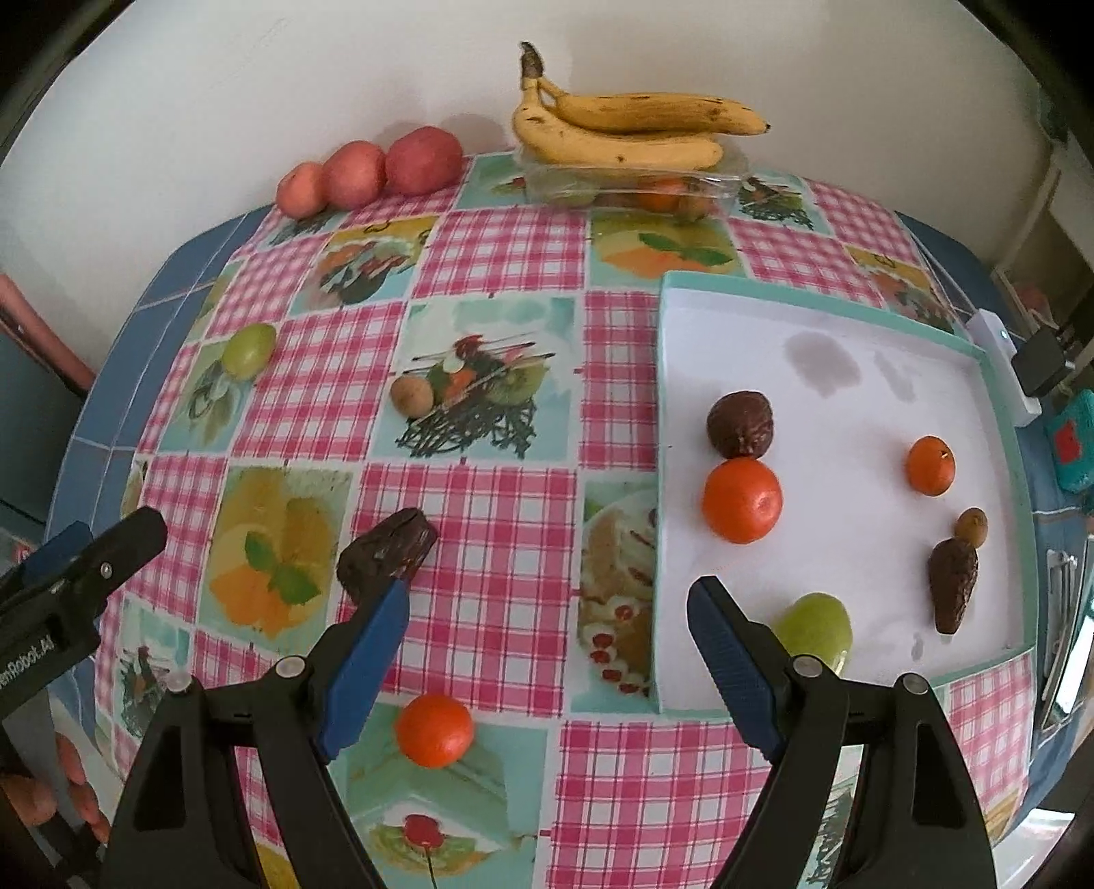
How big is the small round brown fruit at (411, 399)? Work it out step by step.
Real size ≈ 2.5 cm
Endpoints: (410, 374), (413, 419)
Size in pixels = √((413 - 410)² + (419 - 374)²) = 45 px
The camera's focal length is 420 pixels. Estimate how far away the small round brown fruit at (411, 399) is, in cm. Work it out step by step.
Distance from the camera = focal length × real size / size in pixels = 420 × 2.5 / 45 = 23.3 cm
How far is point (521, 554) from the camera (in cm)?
20.1
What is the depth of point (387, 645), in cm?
9.4
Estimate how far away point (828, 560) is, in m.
0.179
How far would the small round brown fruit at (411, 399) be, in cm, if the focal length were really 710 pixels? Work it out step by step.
Distance from the camera = focal length × real size / size in pixels = 710 × 2.5 / 45 = 39.4 cm
